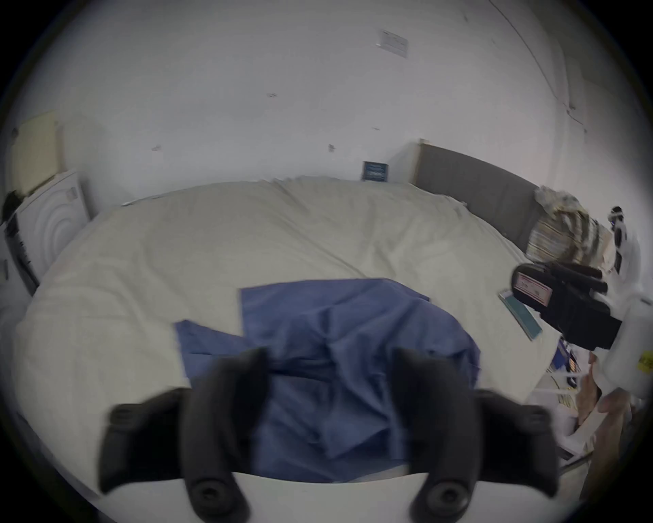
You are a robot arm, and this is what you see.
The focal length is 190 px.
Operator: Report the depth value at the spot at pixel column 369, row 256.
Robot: From the lens, the spot at pixel column 369, row 256 is about 16.9 in away.
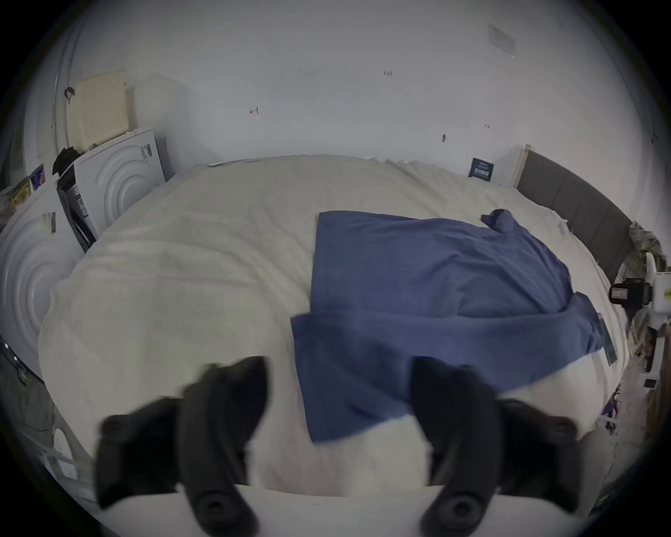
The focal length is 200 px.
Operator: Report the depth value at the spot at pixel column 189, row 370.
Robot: From the lens, the spot at pixel column 189, row 370 is about 6.4 in away.
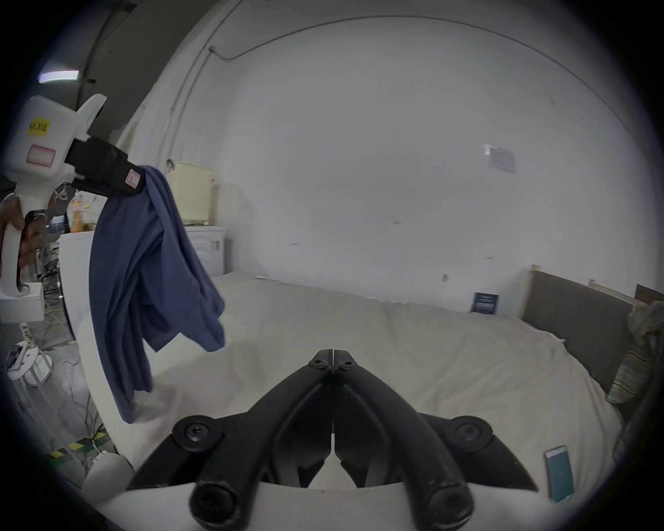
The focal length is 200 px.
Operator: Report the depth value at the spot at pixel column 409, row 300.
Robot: From the lens, the spot at pixel column 409, row 300 is about 44.2 in away.
